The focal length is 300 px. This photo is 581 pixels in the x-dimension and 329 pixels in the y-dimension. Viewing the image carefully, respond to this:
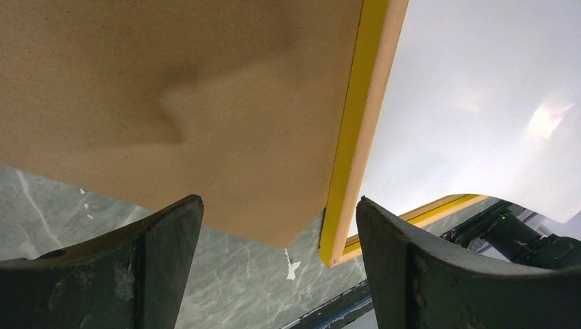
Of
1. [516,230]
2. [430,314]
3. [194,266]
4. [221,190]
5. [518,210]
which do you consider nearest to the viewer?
[430,314]

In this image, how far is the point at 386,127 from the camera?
24.2 cm

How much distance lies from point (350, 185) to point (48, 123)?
7.55 inches

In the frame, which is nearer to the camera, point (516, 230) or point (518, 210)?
point (516, 230)

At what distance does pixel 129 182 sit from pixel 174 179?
0.083ft

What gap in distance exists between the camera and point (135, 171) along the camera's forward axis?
17.0cm

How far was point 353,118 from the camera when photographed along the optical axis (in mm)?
205

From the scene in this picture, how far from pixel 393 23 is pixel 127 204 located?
0.190 meters

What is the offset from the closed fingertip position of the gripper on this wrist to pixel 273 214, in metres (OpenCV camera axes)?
(-0.007, 0.022, 0.095)

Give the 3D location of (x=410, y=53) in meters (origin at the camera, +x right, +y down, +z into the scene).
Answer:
(0.085, -0.079, 0.207)

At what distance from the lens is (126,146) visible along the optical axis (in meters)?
0.159

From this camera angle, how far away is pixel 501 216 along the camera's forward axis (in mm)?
497

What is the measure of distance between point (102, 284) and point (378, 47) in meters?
0.170

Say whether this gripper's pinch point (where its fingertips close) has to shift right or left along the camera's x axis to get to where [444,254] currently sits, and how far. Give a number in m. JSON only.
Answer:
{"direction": "right", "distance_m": 0.047}

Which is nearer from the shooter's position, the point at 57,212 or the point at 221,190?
the point at 57,212

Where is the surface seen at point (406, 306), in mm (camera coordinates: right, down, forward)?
(34, 40, 85)

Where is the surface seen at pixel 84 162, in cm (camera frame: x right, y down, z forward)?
(-10.8, -0.2, 15.4)

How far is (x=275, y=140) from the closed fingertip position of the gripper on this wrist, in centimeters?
6.2

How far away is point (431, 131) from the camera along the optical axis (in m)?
0.277

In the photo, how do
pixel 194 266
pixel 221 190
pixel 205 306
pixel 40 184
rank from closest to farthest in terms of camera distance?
pixel 40 184
pixel 221 190
pixel 194 266
pixel 205 306

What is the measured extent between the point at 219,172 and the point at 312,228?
127 mm

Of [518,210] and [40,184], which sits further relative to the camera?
[518,210]

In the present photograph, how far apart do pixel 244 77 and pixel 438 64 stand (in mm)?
155

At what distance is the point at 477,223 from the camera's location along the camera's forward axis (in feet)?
1.599

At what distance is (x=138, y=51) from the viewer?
0.136 meters

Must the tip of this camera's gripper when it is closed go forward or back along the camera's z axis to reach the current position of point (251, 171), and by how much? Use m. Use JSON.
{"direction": "forward", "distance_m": 0.058}

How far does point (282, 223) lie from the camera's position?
0.844 feet
